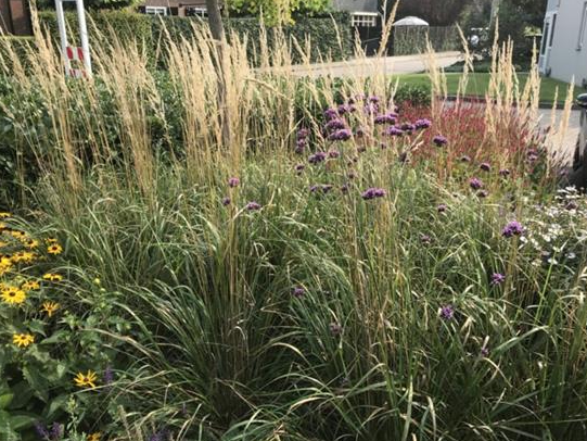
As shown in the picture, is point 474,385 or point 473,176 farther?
point 473,176

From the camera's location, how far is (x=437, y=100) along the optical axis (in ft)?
12.6

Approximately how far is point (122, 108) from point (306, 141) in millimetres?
1081

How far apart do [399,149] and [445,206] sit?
0.53 meters

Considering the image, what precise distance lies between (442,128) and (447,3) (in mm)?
49396

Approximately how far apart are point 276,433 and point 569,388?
38.2 inches

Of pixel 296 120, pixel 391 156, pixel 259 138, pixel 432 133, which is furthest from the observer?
pixel 296 120

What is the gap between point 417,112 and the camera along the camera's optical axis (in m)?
5.92

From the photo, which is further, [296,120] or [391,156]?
[296,120]

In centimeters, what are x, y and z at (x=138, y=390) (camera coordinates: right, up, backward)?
(-61, -67, -220)

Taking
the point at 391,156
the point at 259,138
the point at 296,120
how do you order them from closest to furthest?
1. the point at 391,156
2. the point at 259,138
3. the point at 296,120

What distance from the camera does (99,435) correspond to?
1949 mm

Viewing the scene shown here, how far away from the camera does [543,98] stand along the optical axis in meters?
14.5

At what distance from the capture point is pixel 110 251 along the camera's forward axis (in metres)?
2.78

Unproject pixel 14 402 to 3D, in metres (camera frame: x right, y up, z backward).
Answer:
(-1.06, -0.69, -2.12)

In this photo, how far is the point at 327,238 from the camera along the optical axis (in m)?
2.51

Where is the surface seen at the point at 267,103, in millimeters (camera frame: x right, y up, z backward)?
(-173, 776, -3749)

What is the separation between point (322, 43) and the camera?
24.2 meters

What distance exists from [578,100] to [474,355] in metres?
3.39

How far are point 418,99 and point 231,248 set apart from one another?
5.80 meters

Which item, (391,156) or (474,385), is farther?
(391,156)

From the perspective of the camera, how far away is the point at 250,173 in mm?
3248

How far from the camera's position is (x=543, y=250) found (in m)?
2.46
